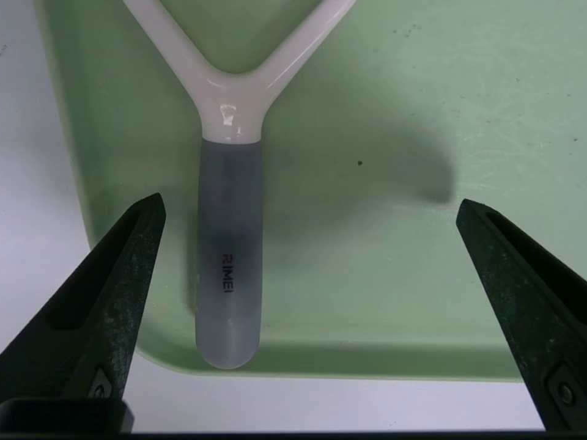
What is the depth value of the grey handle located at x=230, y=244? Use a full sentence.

The estimated depth of the grey handle located at x=230, y=244 from the camera is 12.1 cm.

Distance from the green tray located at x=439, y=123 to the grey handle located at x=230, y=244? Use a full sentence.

The green tray located at x=439, y=123 lies at a distance from the grey handle located at x=230, y=244 of about 7.6 cm.

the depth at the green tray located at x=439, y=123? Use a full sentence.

Relative to the camera, the green tray located at x=439, y=123 sits at a depth of 12.5 cm.

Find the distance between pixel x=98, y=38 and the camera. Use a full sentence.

Pixel x=98, y=38 sits 11.1 cm from the camera.

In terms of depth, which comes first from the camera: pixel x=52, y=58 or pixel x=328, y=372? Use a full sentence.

Looking at pixel x=52, y=58 and pixel x=328, y=372, what sits nearer the lens is pixel x=52, y=58.

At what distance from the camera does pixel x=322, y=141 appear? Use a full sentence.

Pixel x=322, y=141 is at a depth of 12.7 cm.

